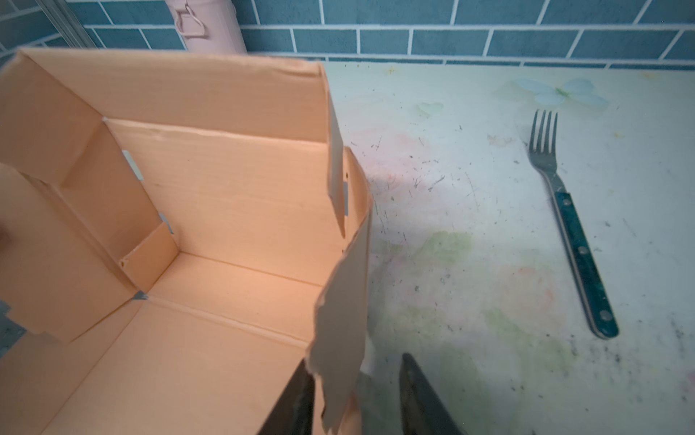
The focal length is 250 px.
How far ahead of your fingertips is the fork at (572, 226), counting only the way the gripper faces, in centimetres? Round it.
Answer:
11 centimetres
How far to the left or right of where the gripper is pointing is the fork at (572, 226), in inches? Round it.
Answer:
Right by 7 inches
